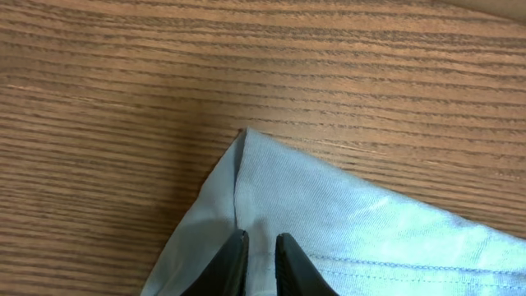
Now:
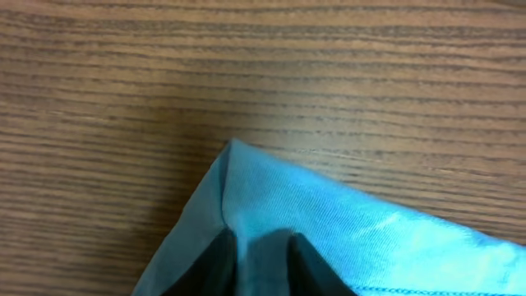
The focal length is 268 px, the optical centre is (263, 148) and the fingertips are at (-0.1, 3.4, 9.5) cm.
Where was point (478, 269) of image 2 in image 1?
[455, 247]
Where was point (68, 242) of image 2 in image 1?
[99, 216]
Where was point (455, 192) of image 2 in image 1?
[439, 181]
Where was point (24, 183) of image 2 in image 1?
[59, 162]
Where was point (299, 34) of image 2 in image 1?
[307, 36]
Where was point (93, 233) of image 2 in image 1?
[121, 208]
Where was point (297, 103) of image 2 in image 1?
[303, 97]
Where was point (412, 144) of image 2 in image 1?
[404, 137]
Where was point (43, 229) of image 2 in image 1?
[76, 204]
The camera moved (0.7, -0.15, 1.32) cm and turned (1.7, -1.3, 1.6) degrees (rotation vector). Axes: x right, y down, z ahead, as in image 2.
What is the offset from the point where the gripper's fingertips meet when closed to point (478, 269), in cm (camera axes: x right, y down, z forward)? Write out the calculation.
Match in image 1: (455, 247)
Lens distortion: small
With the camera's turn undone = (455, 247) rotated by (-1.7, 1.3, -1.6) degrees = (470, 252)
Disparity in y = 252 - 269 = -17 px
Pixels from centre = 252 - 148 = 104 px
Depth = (focal length * move down - pixels from centre * move ahead) / disparity = (268 * (-0.15) - 104 * 1.32) / (-17) = (-40.2 - 137.28) / (-17) = -177.48 / (-17) = 10.4 cm
Right of the camera ~ 8.5 cm
Down from the camera ~ 4.7 cm
Offset = (right, down, depth) - fingertips = (8.5, 4.7, 10.4) - (-0.1, 3.4, 9.5) = (8.6, 1.3, 0.9) cm
Is that point where the fingertips would close? no
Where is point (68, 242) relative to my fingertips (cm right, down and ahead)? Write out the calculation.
Match in image 1: (99, 216)
Lens distortion: small
With the camera's turn undone = (99, 216) rotated by (-1.7, 1.3, -1.6) degrees = (108, 228)
Disparity in x = 108 - 68 = 40 px
Pixels from centre = 108 - 263 = -155 px
Depth = (focal length * move right - pixels from centre * move ahead) / disparity = (268 * 0.7 - (-155) * 1.32) / 40 = (187.6 - (-204.6)) / 40 = 392.2 / 40 = 9.8 cm
Right of the camera = (x - centre x) * depth / focal length = (68 - 263) * 9.8 / 268 = -7.1 cm
Down from the camera = (y - centre y) * depth / focal length = (242 - 148) * 9.8 / 268 = 3.4 cm
Offset = (right, down, depth) - fingertips = (-7.1, 3.4, 9.8) - (-0.1, 3.4, 9.5) = (-7.0, 0.0, 0.3) cm
Is that point where the fingertips would close? no
